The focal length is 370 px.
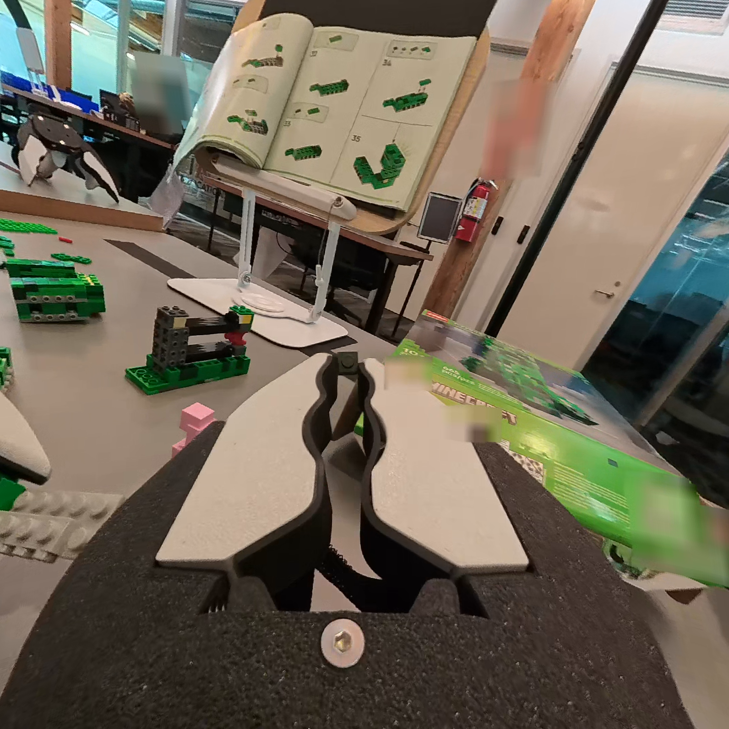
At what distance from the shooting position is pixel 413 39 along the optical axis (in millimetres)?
418

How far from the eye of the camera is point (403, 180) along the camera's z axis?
0.400 meters

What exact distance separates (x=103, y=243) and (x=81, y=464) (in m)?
0.513

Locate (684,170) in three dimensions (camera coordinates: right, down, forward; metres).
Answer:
(2.355, -1.415, 2.974)

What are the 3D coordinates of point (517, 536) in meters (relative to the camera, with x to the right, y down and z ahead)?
(0.028, 0.032, 0.067)

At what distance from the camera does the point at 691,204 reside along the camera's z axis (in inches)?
116.01

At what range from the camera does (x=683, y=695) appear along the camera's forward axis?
18.9 cm

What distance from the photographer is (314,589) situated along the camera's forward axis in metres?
0.171

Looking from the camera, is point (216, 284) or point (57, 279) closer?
point (57, 279)

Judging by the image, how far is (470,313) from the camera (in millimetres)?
3751

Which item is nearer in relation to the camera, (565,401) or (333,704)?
(333,704)

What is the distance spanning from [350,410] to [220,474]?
188 mm

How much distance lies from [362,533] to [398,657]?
0.029m

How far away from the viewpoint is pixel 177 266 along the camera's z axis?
59.3cm

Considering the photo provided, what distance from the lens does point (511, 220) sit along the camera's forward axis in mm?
3440

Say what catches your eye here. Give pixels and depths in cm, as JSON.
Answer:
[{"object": "glossy green box", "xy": [525, 420], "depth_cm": 26.3}]

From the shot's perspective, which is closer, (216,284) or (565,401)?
(565,401)

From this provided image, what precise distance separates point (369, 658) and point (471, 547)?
0.027 meters
